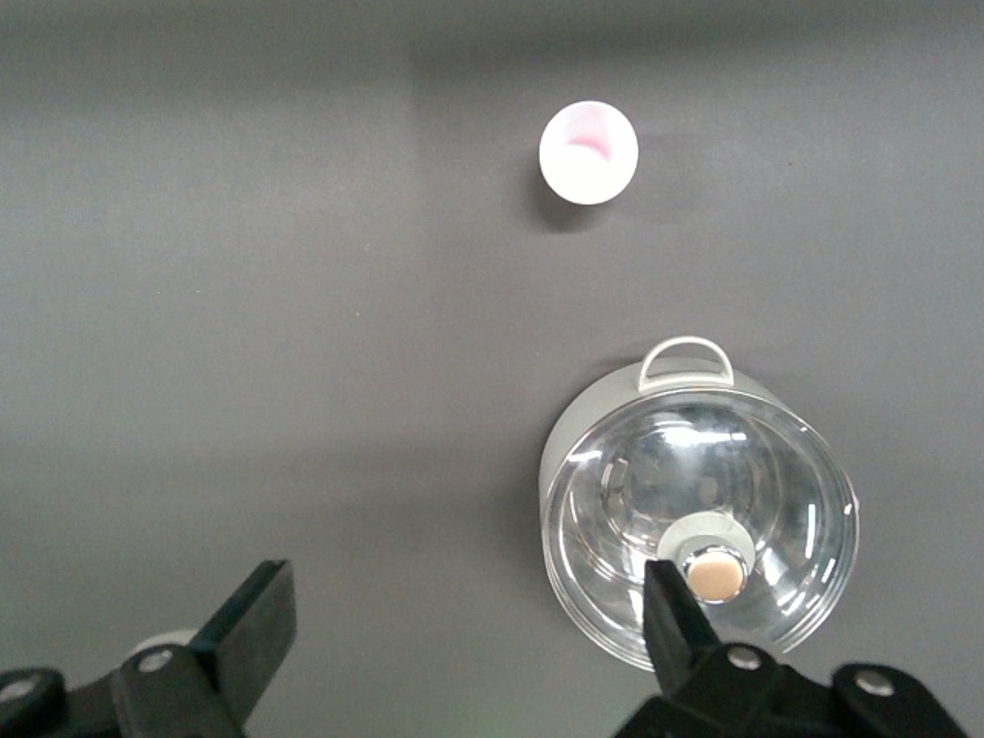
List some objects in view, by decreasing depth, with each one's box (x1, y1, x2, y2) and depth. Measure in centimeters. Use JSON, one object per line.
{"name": "clear glass lid", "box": [543, 389, 858, 669], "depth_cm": 53.0}
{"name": "white cup", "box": [540, 101, 638, 204], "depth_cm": 52.4}

